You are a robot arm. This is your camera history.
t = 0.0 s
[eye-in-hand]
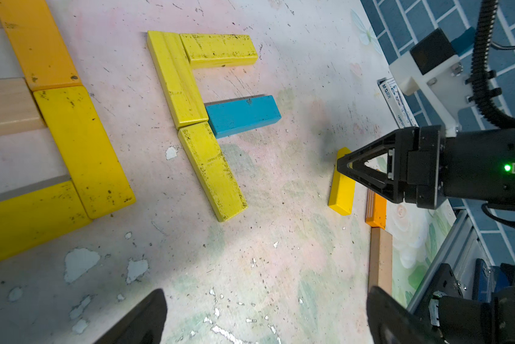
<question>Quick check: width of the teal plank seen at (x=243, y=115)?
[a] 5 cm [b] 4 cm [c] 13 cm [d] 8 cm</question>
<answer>b</answer>
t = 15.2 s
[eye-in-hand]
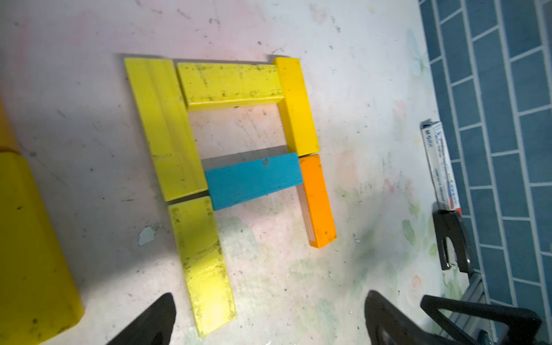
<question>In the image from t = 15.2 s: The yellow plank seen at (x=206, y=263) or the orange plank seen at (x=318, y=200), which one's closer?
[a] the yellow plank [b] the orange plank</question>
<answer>a</answer>
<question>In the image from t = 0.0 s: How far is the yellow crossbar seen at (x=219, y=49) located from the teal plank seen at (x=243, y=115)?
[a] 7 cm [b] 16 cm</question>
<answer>a</answer>
